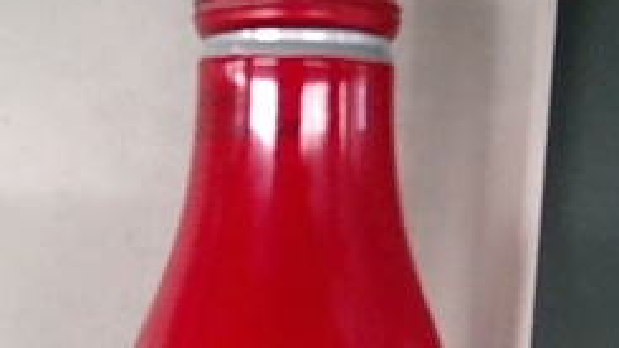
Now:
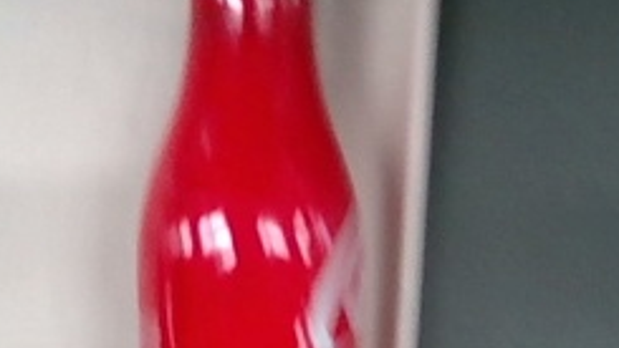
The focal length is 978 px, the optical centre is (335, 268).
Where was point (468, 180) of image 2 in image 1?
[580, 326]
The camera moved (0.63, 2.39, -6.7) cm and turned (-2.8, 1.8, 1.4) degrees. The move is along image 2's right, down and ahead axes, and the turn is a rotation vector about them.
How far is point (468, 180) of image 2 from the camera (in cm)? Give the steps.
In image 1: (580, 326)
Lens distortion: small
With the camera's turn undone = (580, 326) rotated by (2.8, -1.8, -1.4) degrees = (548, 272)
Parallax in y = 272 - 180 = 92 px
Pixels from centre = 272 - 268 = 4 px
Depth = (focal length * move down - pixels from centre * move ahead) / parallax = (978 * 2.39 - 4 * (-6.7)) / 92 = (2337.42 - (-26.8)) / 92 = 2364.22 / 92 = 25.7 cm
